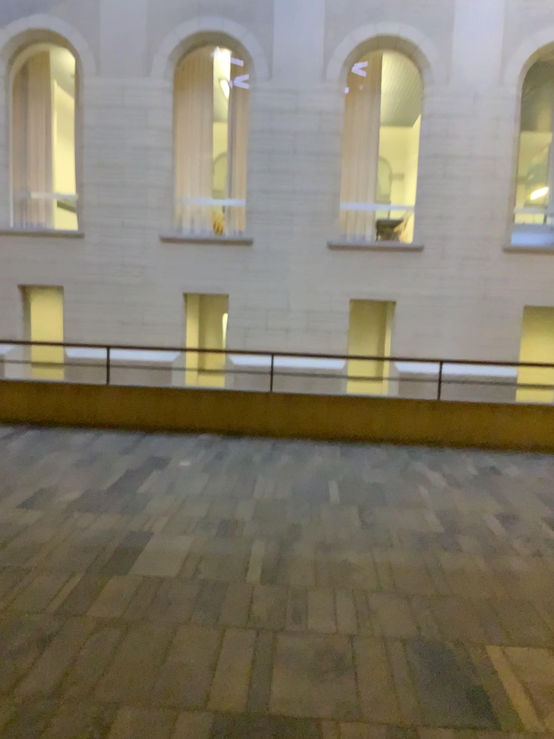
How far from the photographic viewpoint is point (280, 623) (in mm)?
2895

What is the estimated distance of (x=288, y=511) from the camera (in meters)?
4.38

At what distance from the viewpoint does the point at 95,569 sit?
11.0 ft

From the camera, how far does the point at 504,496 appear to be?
15.8ft

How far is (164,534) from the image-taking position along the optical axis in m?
3.87

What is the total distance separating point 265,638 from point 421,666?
2.23 ft

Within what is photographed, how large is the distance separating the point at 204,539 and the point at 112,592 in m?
0.80

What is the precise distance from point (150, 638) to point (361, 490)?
249cm

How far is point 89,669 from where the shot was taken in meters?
2.49

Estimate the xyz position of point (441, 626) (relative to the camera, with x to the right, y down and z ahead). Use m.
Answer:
(0.78, 1.25, 2.92)

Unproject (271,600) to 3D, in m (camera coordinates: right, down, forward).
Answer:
(-0.02, 1.20, 3.11)

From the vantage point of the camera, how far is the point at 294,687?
243cm

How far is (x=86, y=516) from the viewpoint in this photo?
4090mm

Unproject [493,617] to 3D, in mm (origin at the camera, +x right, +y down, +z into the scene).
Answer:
(1066, 1256, 3027)

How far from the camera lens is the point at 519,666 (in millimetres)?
2633
